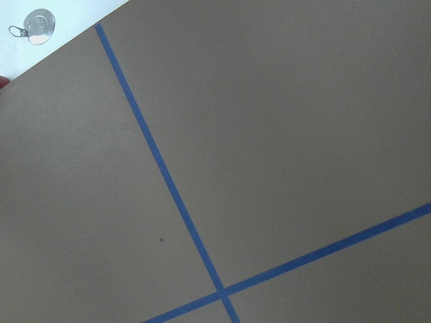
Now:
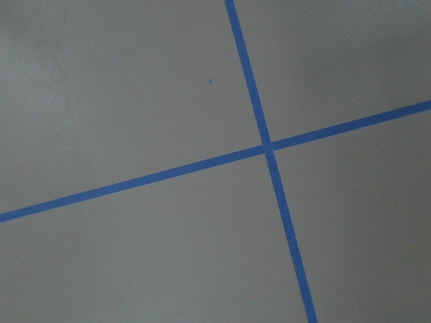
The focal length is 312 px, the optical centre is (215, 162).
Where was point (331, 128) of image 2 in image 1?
[275, 268]
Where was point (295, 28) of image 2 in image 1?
[224, 179]
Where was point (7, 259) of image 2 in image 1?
out of view
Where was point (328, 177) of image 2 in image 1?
[283, 314]
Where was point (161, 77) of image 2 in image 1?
[120, 241]
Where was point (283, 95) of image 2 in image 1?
[226, 243]
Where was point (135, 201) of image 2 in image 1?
out of view
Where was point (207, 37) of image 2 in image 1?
[151, 200]
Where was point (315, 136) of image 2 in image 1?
[262, 277]
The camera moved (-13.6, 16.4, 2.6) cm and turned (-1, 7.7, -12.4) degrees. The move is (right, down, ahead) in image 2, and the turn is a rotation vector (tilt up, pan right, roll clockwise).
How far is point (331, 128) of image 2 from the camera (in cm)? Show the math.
Same point in image 1: (275, 268)
Lens distortion: small
Corrected for the turn = (275, 268) rotated by (1, -7.7, 12.4) degrees = (209, 267)
Parallax in y = 267 - 128 = 139 px
Pixels from centre = 267 - 162 = 105 px
Depth = (focal length * move down - pixels from centre * move ahead) / parallax = (312 * 16.4 - 105 * 2.6) / 139 = (5116.8 - 273) / 139 = 4843.8 / 139 = 34.8 cm
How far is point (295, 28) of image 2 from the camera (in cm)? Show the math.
Same point in image 1: (224, 179)
Lens distortion: small
Corrected for the turn = (224, 179) rotated by (1, -7.7, 12.4) degrees = (179, 171)
Parallax in y = 171 - 28 = 143 px
Pixels from centre = 171 - 162 = 9 px
Depth = (focal length * move down - pixels from centre * move ahead) / parallax = (312 * 16.4 - 9 * 2.6) / 143 = (5116.8 - 23.4) / 143 = 5093.4 / 143 = 35.6 cm
